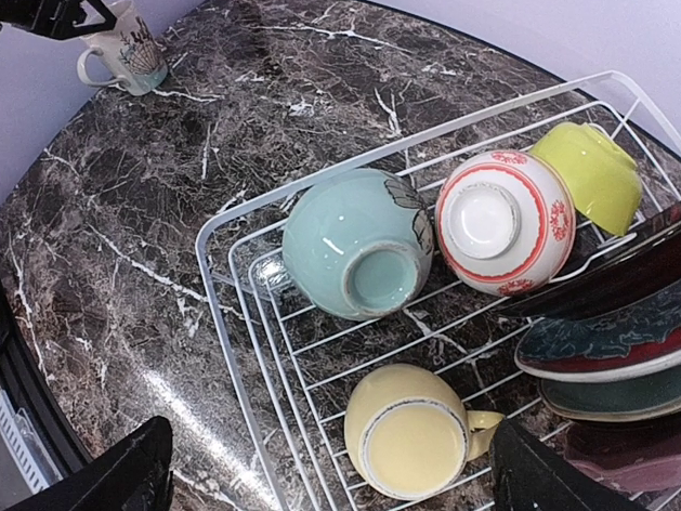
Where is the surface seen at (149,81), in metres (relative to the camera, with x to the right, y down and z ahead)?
(-0.289, -0.266, 0.472)

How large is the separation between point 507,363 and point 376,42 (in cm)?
42.9

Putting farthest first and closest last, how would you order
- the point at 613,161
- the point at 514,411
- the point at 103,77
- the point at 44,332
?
1. the point at 103,77
2. the point at 44,332
3. the point at 514,411
4. the point at 613,161

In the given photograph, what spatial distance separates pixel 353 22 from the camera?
18.85 inches

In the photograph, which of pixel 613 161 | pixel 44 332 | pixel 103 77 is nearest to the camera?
pixel 613 161

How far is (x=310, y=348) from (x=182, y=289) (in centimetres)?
14.6

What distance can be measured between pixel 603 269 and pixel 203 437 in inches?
12.96

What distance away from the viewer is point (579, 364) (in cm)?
17.5

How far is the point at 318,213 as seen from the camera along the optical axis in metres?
0.246

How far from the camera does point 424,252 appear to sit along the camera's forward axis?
9.72 inches

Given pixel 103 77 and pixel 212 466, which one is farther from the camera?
pixel 103 77

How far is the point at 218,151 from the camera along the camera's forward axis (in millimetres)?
413

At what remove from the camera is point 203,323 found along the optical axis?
336 mm

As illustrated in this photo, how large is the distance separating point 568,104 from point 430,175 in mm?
224

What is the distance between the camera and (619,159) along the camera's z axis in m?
0.219

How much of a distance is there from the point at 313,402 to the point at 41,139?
66.3 cm

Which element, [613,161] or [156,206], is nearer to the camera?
[613,161]

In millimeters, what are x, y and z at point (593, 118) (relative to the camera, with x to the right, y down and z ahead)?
(317, -170, 368)

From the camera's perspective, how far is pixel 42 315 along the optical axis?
365 millimetres

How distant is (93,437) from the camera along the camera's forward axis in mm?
301

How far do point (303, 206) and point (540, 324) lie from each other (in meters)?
0.210

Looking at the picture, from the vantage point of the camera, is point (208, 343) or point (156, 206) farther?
point (156, 206)

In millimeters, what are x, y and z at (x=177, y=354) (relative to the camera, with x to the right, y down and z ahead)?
(-158, 96, 327)
